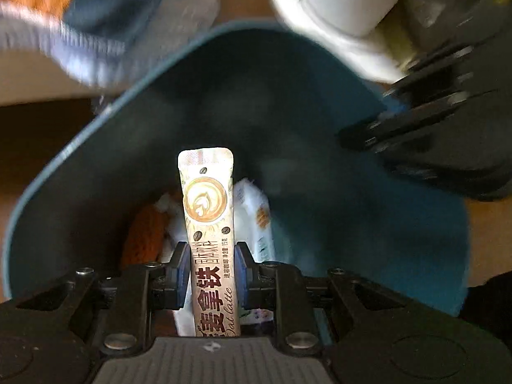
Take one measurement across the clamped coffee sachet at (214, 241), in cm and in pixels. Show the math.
Physical size: about 2.0 cm
Edge pixels: (188, 243), (235, 241)
Size in pixels = sqrt((235 - 188)^2 + (243 - 241)^2) = 47 px
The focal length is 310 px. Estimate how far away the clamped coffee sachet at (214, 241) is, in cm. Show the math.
Distance = focal length * physical size / size in pixels = 310 * 2.0 / 47 = 13.2 cm
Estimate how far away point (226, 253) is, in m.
0.13
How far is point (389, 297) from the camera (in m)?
0.07
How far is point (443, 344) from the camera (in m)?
0.05
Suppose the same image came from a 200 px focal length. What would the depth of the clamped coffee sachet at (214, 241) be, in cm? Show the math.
Distance = focal length * physical size / size in pixels = 200 * 2.0 / 47 = 8.5 cm
